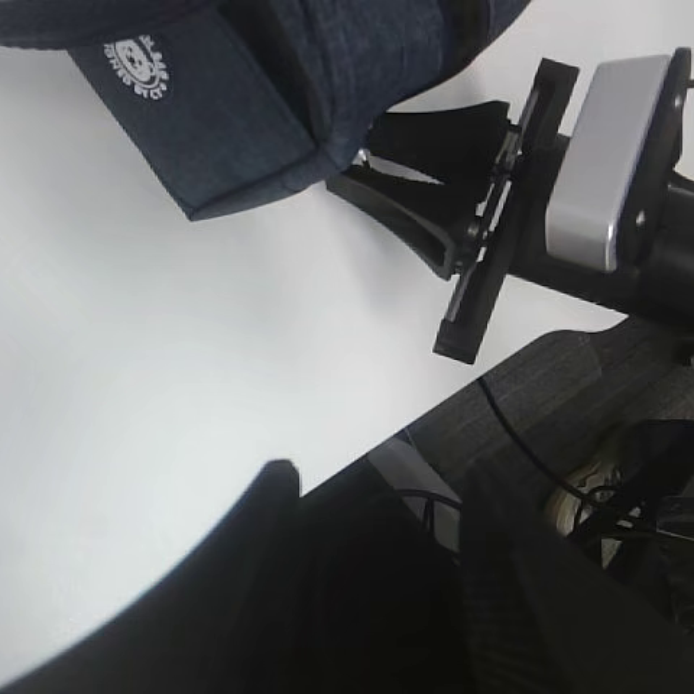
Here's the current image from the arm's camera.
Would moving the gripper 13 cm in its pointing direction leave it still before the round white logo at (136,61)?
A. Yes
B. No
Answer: A
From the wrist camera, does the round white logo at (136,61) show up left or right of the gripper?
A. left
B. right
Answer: A
